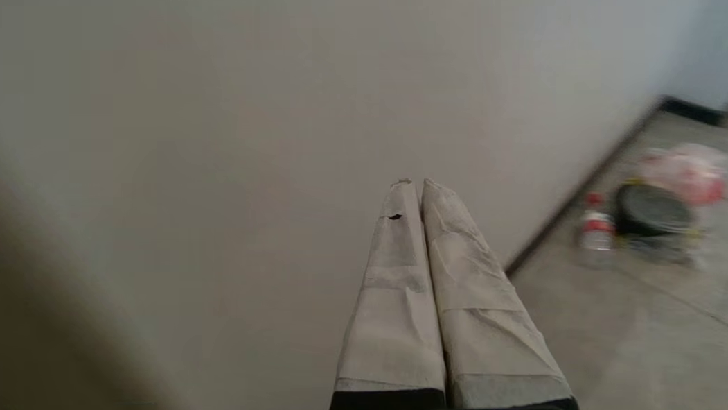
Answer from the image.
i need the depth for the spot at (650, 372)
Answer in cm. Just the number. 77.5
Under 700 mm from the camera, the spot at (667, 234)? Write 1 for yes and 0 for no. 0
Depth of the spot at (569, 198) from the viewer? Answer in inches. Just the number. 44.8
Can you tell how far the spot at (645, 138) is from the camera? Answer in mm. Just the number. 1325
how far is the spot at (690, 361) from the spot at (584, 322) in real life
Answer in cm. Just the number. 18.5
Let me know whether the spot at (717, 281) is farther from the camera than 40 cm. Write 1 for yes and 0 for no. 1
